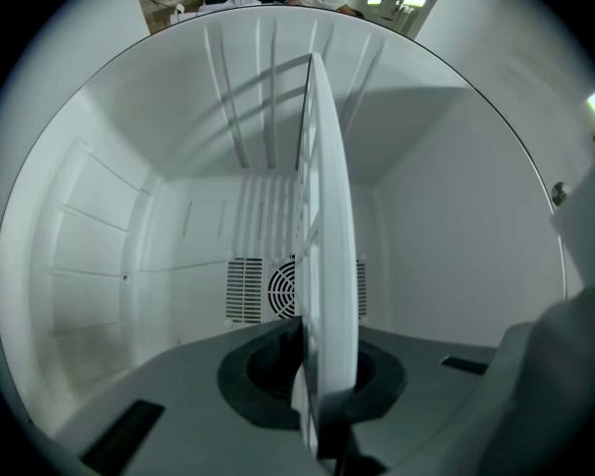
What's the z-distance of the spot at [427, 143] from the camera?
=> I'd say 12.1 centimetres.
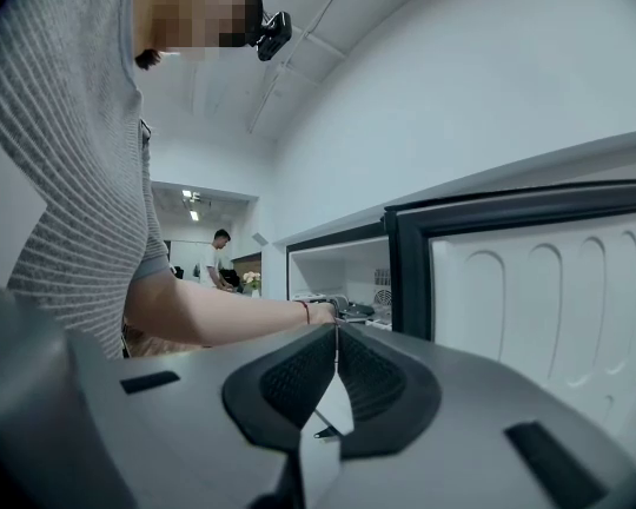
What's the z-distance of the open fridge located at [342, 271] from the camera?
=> I'd say 61.0 centimetres.
